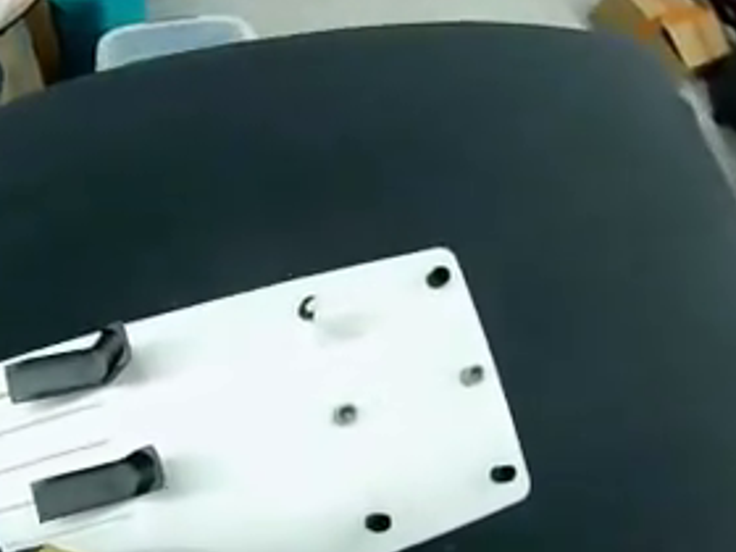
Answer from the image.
Is pixel (266,287) more remote from the camera than pixel (314,106)? Yes or no?
=> no
Is pixel (521,95) more remote from the camera than pixel (151,32)? Yes or no?
=> no
Is pixel (287,435) more remote from the camera than pixel (569,272)? Yes or no?
=> no
How far does pixel (713,424) lie from the point of view of this shot? Roughly is fine.
=> About 38 cm from the camera.
Based on this photo, what's the distance between pixel (151,32) and pixel (569,272)? Roughly is fine.
=> They're about 98 cm apart.
